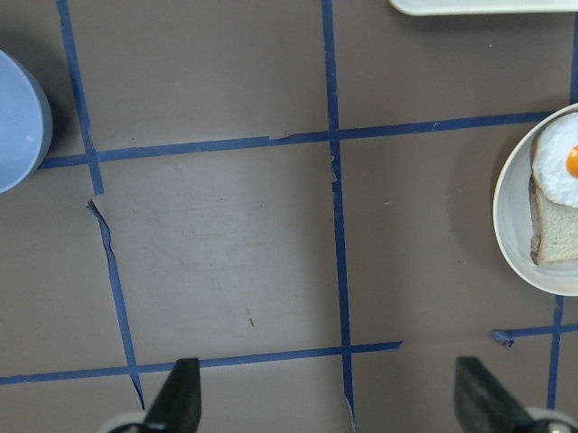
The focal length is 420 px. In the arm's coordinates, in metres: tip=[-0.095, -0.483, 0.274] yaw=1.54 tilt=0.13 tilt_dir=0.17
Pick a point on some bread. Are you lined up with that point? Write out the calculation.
Bread: pixel (554, 221)
Going straight down, the gripper lands at: (296, 211)
Error right in the picture ≈ 0.261 m
Error up in the picture ≈ -0.011 m
Picture right, in the arm's axes = (cos(yaw), sin(yaw)) = (cos(1.54), sin(1.54)) = (0.031, 1.000)
Picture up, in the arm's axes = (-sin(yaw), cos(yaw)) = (-1.000, 0.031)
Move = error right × picture right + error up × picture up = 0.261 × (0.031, 1.000) + (-0.011) × (-1.000, 0.031) = (0.019, 0.261) m
New position = tip + move = (-0.095, -0.483) + (0.019, 0.261) = (-0.076, -0.222) m
Length of the move = √(0.019² + 0.261²) = 0.262 m
Lined up (within 0.02 m)? 0.262 ≥ 0.02, so no
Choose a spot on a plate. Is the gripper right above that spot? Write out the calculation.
Plate: pixel (512, 220)
Going straight down, the gripper lands at: (296, 211)
Error right in the picture ≈ 0.221 m
Error up in the picture ≈ -0.011 m
Picture right, in the arm's axes = (cos(yaw), sin(yaw)) = (cos(1.54), sin(1.54)) = (0.031, 1.000)
Picture up, in the arm's axes = (-sin(yaw), cos(yaw)) = (-1.000, 0.031)
Move = error right × picture right + error up × picture up = 0.221 × (0.031, 1.000) + (-0.011) × (-1.000, 0.031) = (0.018, 0.221) m
New position = tip + move = (-0.095, -0.483) + (0.018, 0.221) = (-0.077, -0.262) m
Length of the move = √(0.018² + 0.221²) = 0.222 m
Lined up (within 0.02 m)? 0.222 ≥ 0.02, so no
